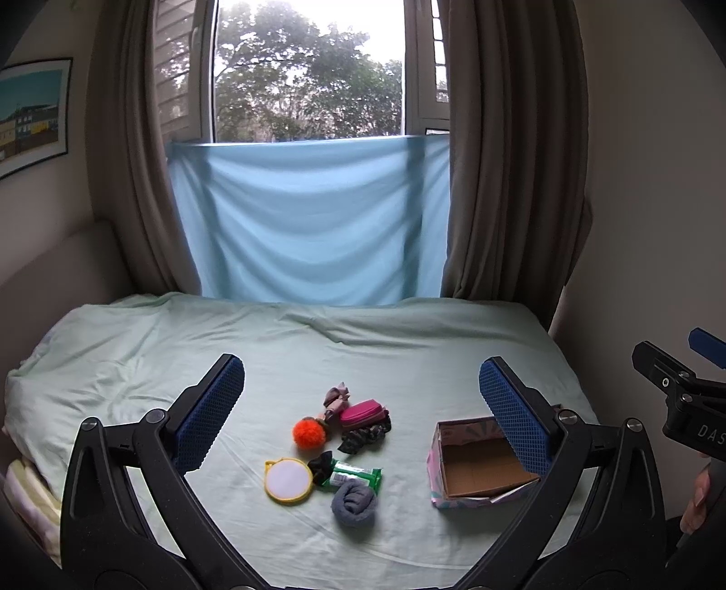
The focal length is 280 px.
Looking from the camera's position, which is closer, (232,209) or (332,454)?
(332,454)

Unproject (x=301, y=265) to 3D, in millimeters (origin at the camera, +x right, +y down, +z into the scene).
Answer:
(-243, -70, 1136)

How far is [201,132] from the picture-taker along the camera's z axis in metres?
1.011

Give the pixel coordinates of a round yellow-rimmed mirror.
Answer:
[288,480]

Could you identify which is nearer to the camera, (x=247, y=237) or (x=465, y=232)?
(x=465, y=232)

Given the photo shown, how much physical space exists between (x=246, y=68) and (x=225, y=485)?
147.7 centimetres

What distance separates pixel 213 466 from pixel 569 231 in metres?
1.246

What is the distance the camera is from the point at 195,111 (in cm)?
96.3

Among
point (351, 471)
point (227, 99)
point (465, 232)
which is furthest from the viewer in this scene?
point (227, 99)

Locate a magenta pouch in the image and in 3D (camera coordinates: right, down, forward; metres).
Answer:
(362, 412), at (0.004, 0.287, 0.569)

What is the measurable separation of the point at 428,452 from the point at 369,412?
162 millimetres

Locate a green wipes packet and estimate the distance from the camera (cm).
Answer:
[354, 473], 45.2 cm

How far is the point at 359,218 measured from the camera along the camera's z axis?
1.060 m

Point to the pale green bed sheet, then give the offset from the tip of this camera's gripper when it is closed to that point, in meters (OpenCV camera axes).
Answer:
(318, 354), offset (-0.124, 0.178, 0.671)

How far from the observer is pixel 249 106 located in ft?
3.207

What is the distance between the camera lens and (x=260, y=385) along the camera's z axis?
2.231ft

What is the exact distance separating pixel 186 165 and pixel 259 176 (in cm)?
37.8

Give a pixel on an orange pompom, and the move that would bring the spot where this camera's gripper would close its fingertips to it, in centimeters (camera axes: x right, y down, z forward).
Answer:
(309, 432), offset (-10.7, 28.1, 38.7)

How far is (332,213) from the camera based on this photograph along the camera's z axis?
105.3 cm

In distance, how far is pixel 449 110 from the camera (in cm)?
73.3

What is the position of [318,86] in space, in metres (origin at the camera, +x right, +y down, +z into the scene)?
(-0.172, -0.809, 0.937)

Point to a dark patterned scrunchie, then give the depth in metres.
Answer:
[365,438], 0.526 metres

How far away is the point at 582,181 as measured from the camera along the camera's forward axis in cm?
66.7
